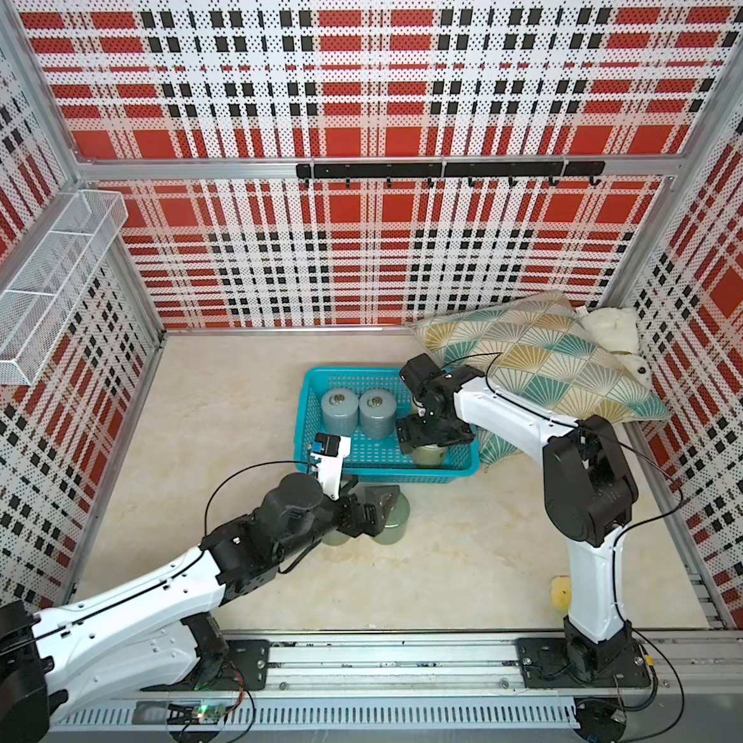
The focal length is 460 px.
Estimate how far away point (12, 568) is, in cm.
76.2
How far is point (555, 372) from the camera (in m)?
0.939
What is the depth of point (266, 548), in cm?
58.3
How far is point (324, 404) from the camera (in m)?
0.982
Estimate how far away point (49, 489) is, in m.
0.853
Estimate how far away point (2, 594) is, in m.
0.737
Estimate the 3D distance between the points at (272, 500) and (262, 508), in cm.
2.6
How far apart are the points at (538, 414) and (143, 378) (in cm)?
99.7
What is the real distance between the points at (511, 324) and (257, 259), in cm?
61.2
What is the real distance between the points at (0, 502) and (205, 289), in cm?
64.9
